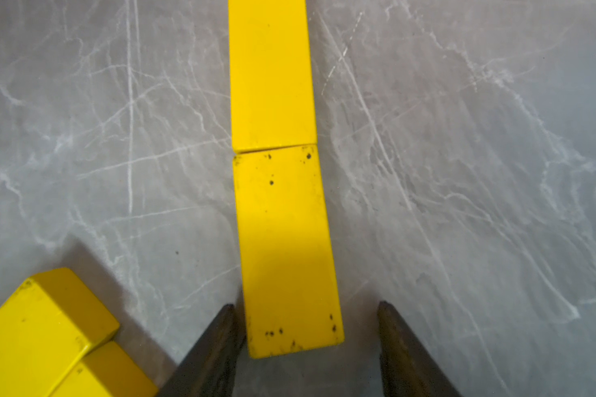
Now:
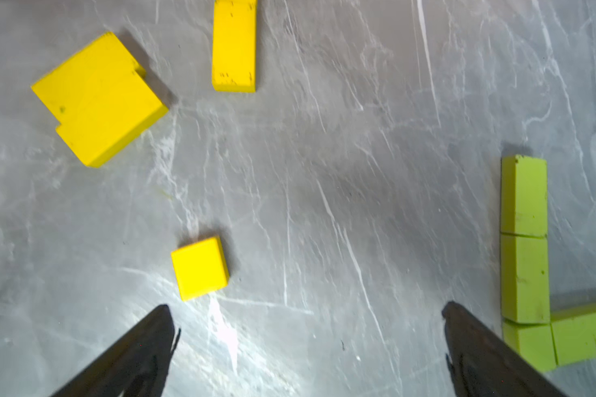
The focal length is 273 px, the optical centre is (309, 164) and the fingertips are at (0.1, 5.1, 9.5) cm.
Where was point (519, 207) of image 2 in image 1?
out of view
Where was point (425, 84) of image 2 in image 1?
out of view
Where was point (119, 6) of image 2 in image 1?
[62, 193]
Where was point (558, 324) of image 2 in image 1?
out of view
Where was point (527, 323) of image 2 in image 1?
out of view
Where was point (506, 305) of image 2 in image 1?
out of view
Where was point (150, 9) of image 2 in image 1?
[117, 186]
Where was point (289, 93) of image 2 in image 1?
[411, 311]
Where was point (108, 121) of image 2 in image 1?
out of view
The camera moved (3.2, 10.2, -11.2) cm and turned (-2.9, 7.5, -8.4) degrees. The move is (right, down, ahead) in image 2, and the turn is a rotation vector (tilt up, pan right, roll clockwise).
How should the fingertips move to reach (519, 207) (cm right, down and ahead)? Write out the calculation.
In image 1: out of view, so can't triangulate
Depth ≈ 22.0 cm
Right of the camera ≈ 17.0 cm
Down from the camera ≈ 3.3 cm
From the fingertips = (right, down, depth) - fingertips = (17.0, 3.3, 22.0) - (0.1, 5.1, 9.5) = (16.9, -1.8, 12.5) cm
Would the fingertips close on that exact spot? no
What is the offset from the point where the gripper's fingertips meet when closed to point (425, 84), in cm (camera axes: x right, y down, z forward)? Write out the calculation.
In image 1: out of view, so can't triangulate
Depth ≈ 24.0 cm
Right of the camera ≈ 10.2 cm
Down from the camera ≈ -6.5 cm
From the fingertips = (right, down, depth) - fingertips = (10.2, -6.5, 24.0) - (0.1, 5.1, 9.5) = (10.1, -11.6, 14.5) cm
Would the fingertips close on that exact spot? no
